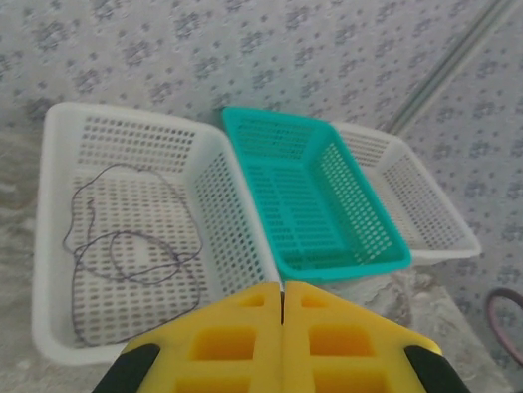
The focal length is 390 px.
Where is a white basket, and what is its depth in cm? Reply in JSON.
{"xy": [88, 138], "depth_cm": 56.2}
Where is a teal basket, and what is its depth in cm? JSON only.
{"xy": [329, 229], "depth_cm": 75.2}
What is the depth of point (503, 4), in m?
0.799
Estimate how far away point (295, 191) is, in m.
0.791
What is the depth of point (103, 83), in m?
0.602
